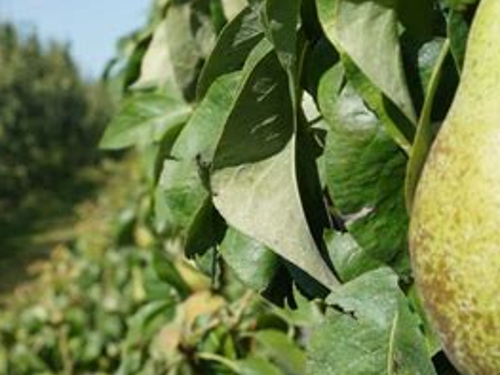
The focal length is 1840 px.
distance camera the green leaf at <265, 168>
Roughly is fine.
526 millimeters
distance camera the spot at pixel <413, 82>
Roughly is fine.
480 millimeters
distance camera the spot at pixel <392, 126>
Roughly is fine.
473 millimeters
distance camera the spot at pixel <472, 189>
Roughly is fine.
424 millimeters
distance camera the spot at pixel <352, 56>
Roughly is fine.
465 millimeters
How far are the spot at pixel <352, 56> and the green leaf at <265, 168> from each other? Roughly is fine.
71 millimeters
how far between the spot at pixel <392, 126> and the spot at pixel <413, 82>
Roughly is fine.
15 millimeters
